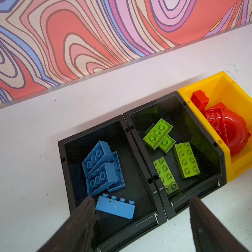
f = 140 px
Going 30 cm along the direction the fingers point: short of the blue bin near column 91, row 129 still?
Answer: No
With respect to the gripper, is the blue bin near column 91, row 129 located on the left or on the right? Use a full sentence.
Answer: Compared with the jaws, the blue bin near column 91, row 129 is off to the left.
